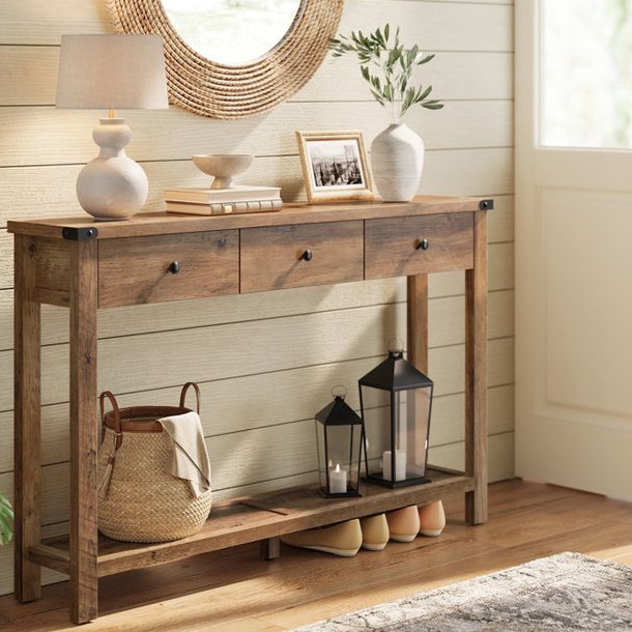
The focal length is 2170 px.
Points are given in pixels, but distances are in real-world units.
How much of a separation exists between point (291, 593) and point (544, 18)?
2.33m

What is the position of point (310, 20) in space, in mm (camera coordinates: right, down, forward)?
(-16, -810, 5934)

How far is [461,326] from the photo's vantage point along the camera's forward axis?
22.2 ft

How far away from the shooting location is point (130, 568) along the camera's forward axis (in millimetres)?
4990

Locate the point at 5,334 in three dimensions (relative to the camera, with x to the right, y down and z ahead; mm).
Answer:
(-744, 44, 5201)

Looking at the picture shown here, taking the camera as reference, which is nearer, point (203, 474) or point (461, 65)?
point (203, 474)

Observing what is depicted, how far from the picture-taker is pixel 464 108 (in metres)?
6.68

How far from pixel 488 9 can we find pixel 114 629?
268 cm

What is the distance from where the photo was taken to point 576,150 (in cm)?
662

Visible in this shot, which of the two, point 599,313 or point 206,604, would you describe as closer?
point 206,604

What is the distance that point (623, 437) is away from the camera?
6.61 meters

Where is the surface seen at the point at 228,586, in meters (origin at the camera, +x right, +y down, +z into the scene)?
(-0.22, 0.67, 5.36)

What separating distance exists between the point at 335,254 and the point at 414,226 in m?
0.37

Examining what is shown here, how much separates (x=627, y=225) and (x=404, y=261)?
3.40 ft

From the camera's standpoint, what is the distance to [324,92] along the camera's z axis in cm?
612

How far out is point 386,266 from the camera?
5.66 meters

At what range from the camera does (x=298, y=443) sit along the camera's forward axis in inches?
243

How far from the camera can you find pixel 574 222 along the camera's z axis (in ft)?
22.0

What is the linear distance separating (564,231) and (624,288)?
0.33m

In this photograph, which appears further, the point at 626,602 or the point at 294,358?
the point at 294,358

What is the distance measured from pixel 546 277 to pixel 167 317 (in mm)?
1647
